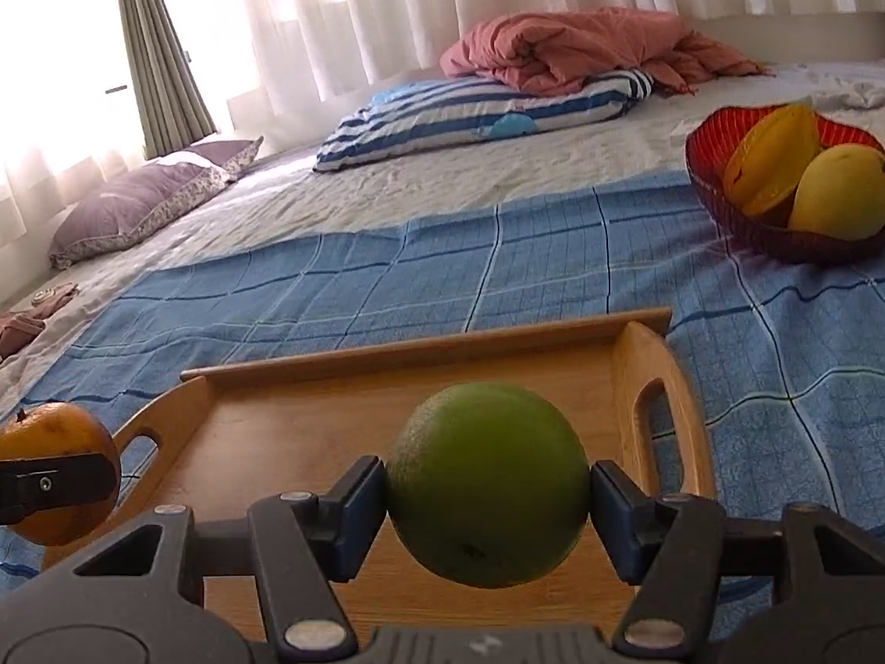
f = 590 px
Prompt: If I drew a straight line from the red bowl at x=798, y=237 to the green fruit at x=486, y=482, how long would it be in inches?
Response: 15.1

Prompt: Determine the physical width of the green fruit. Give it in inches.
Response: 1.8

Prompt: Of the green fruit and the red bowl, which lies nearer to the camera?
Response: green fruit

